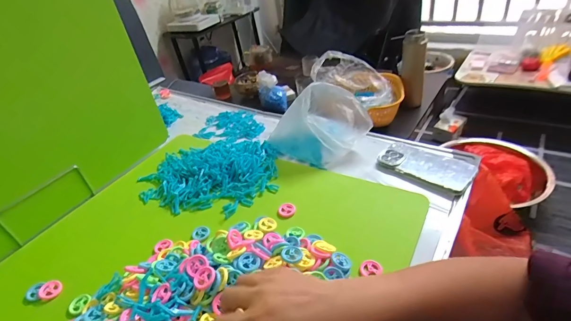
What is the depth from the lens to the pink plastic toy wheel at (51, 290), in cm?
49.1
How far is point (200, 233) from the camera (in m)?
0.55
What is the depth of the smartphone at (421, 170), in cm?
62.1
